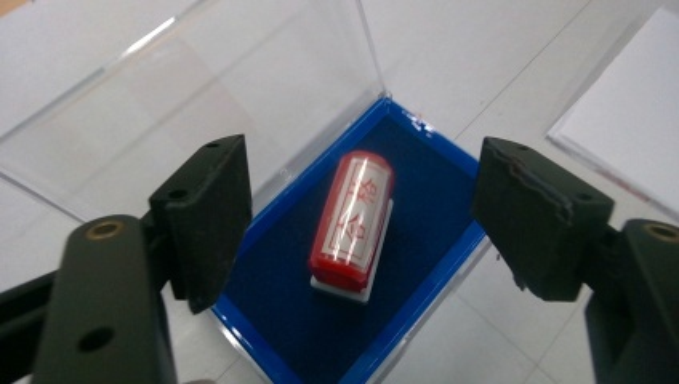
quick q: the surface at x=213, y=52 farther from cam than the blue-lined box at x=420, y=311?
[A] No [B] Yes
B

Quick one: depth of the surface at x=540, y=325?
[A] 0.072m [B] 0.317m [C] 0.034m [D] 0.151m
D

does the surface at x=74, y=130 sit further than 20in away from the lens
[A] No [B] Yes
A

